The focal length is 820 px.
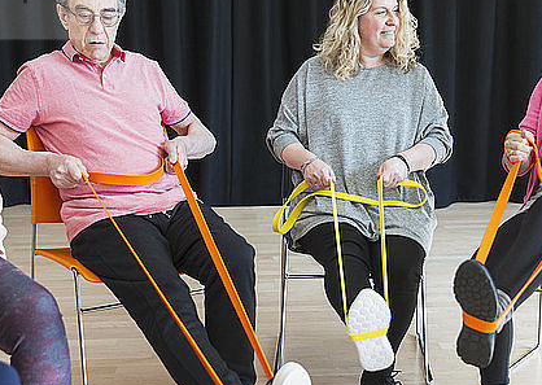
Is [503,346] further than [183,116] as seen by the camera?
No

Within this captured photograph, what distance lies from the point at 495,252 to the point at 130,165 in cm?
101

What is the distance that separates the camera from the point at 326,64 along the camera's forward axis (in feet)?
8.28

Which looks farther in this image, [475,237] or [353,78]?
[475,237]

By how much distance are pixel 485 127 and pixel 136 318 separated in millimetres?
3400

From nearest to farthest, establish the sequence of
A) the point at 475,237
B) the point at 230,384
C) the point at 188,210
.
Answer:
the point at 230,384 → the point at 188,210 → the point at 475,237

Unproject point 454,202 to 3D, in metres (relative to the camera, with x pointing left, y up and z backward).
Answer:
(-1.12, -0.06, -5.02)

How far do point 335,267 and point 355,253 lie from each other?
8 centimetres

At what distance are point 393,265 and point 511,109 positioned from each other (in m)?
3.04

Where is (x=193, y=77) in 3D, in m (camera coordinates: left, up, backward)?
(0.45, 0.67, -4.87)

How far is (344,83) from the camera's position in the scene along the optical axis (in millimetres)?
2484

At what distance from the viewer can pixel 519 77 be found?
4.92 metres

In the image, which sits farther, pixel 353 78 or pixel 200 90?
pixel 200 90

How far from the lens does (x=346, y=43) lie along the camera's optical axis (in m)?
2.49

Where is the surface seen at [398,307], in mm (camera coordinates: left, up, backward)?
(-348, -314, -2227)

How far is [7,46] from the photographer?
15.8ft

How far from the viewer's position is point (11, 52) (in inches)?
190

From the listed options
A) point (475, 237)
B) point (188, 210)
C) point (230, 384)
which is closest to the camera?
point (230, 384)

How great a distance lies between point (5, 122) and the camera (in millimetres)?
2258

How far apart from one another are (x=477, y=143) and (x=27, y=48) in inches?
106

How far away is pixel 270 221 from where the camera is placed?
4597mm

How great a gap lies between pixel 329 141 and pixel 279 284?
1.14 meters

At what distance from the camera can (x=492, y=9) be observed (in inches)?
190
